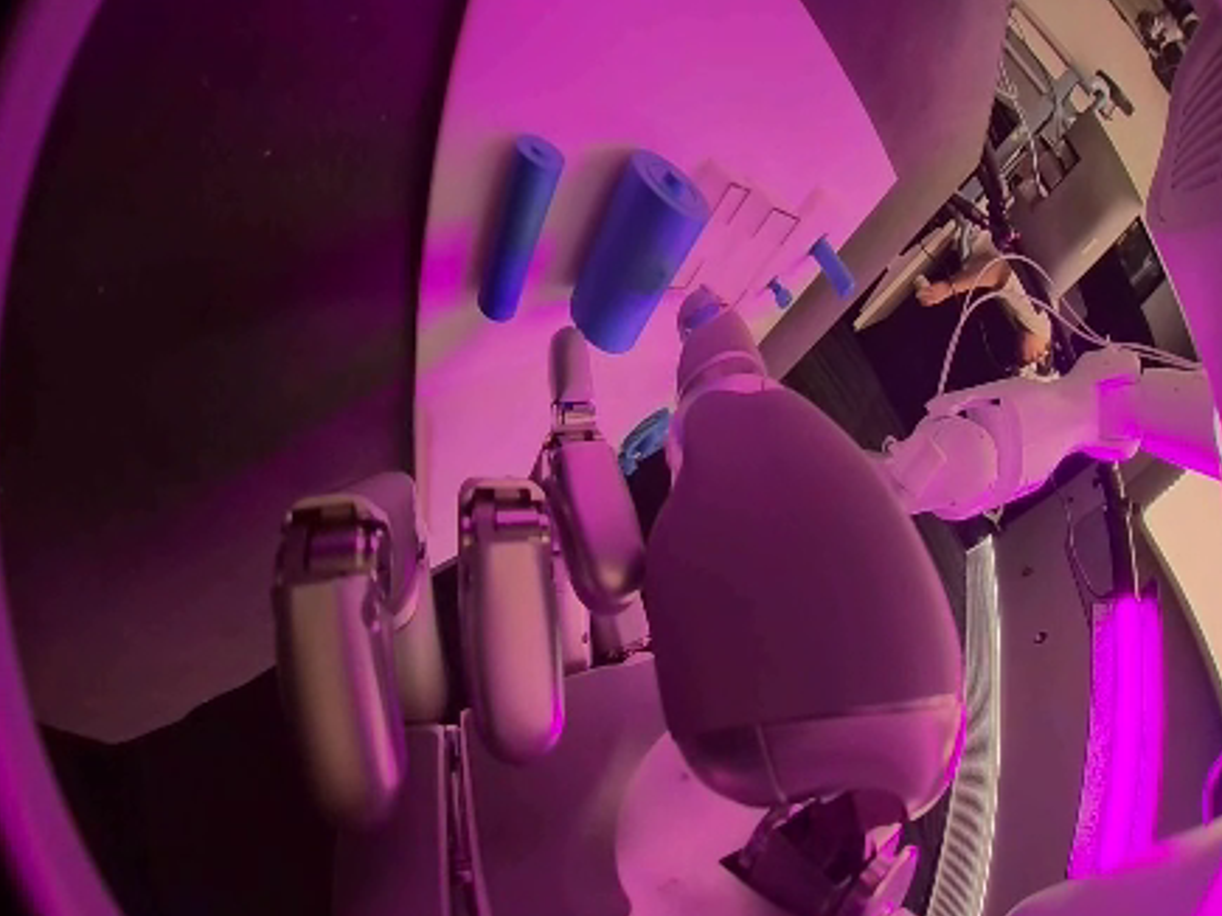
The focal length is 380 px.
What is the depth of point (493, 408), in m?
0.18
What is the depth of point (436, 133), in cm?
7.6
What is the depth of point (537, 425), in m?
0.23
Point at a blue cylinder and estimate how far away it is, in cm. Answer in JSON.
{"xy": [655, 214], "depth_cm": 11.1}
